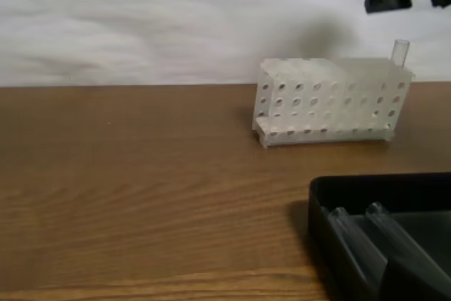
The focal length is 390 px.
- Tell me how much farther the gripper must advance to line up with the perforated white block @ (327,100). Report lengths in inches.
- 14.9 inches
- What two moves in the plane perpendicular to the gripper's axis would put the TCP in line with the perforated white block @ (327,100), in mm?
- right 161 millimetres; down 97 millimetres
